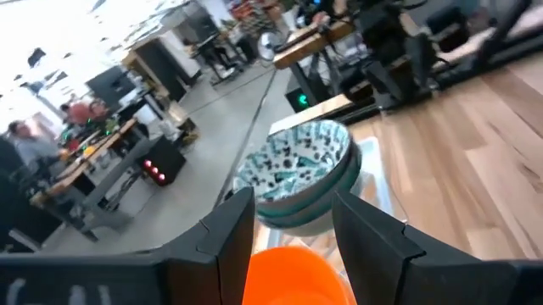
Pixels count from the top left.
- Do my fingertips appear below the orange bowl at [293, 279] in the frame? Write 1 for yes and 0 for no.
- 0
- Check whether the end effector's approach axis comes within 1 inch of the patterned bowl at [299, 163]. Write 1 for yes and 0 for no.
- 0
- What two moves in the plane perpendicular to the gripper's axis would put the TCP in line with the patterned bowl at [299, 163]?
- right 1.7 centimeters, down 5.8 centimeters
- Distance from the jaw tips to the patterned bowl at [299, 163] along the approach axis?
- 18.8 centimeters
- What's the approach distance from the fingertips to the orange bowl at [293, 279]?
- 7.1 centimeters
